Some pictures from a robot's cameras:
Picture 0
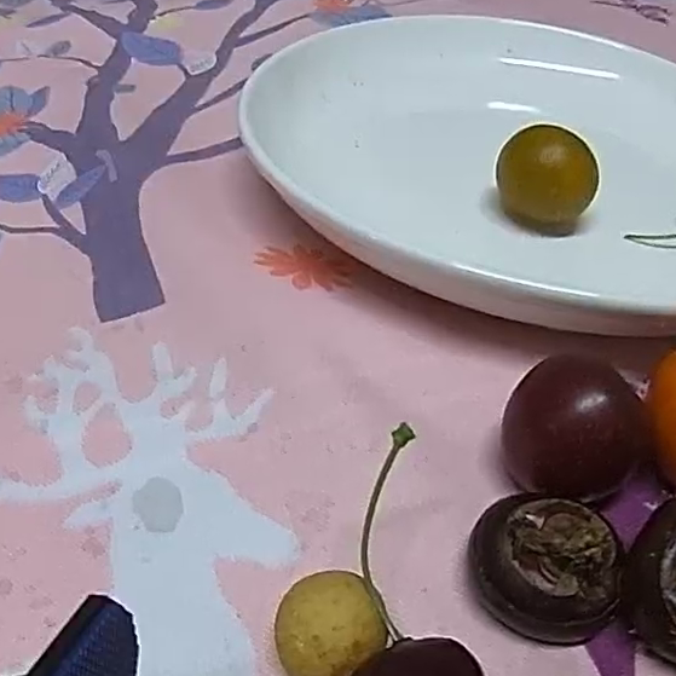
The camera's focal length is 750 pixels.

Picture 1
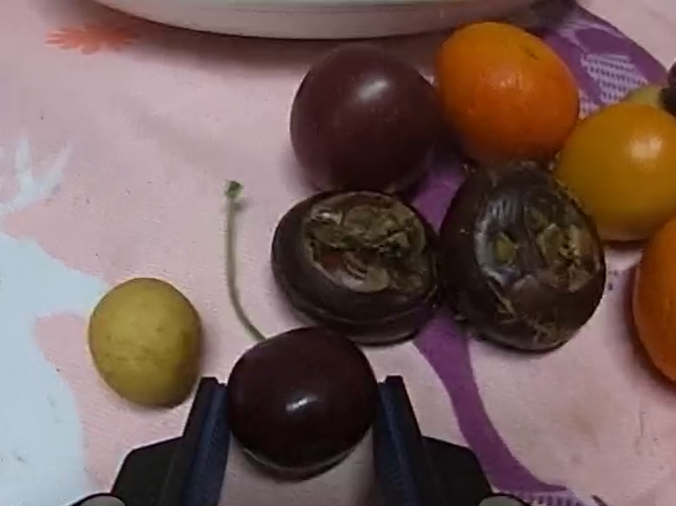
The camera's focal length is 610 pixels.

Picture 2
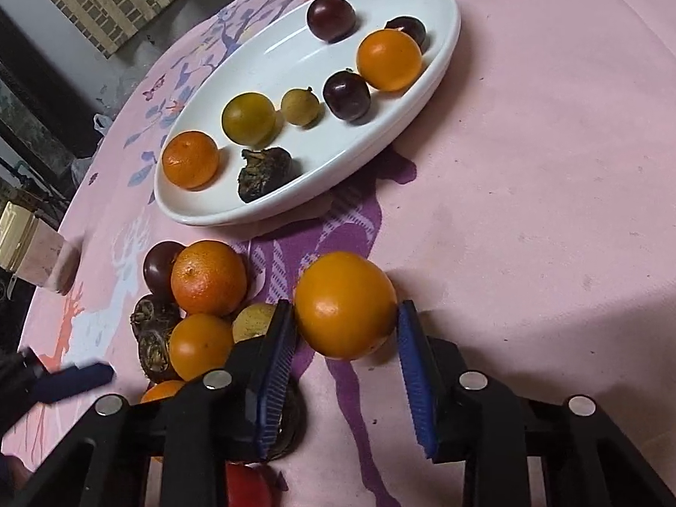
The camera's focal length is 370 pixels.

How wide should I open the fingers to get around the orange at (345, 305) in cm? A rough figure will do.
4
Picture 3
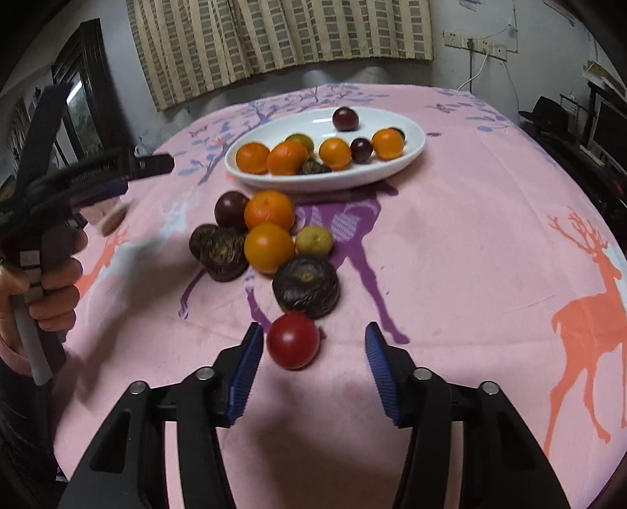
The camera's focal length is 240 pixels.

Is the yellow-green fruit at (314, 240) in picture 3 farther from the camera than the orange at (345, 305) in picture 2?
Yes.
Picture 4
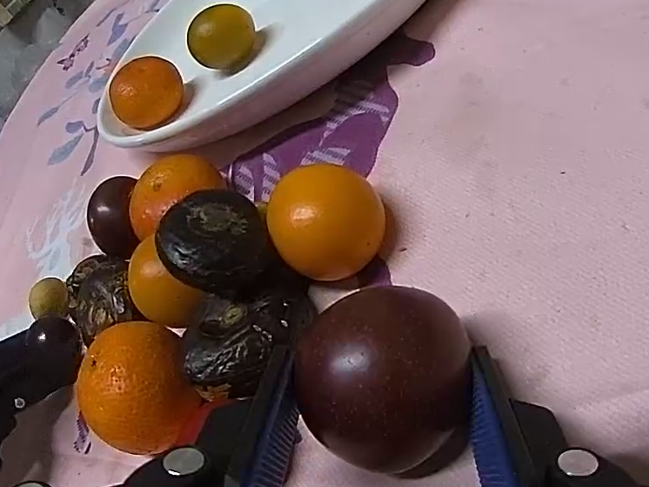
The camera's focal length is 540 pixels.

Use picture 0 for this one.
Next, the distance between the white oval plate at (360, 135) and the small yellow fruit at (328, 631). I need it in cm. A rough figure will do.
24
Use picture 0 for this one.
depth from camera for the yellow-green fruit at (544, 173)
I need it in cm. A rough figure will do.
25
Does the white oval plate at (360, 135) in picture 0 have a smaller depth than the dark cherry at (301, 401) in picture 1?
No.
